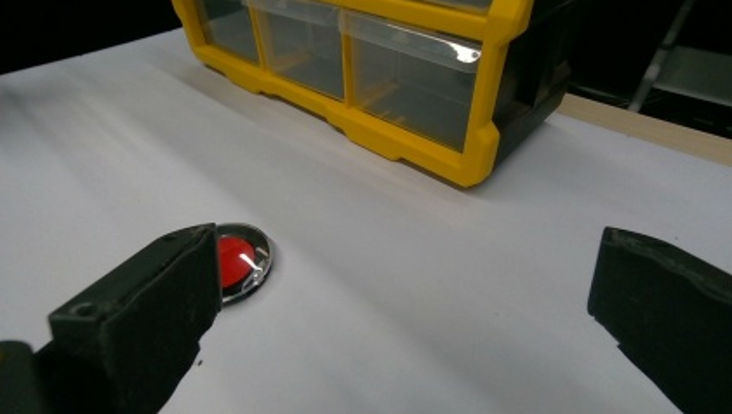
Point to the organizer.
(485, 146)
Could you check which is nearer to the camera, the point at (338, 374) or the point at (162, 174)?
point at (338, 374)
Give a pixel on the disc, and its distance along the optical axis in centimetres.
(242, 260), 23.1cm
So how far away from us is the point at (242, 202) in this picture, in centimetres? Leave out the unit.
28.0
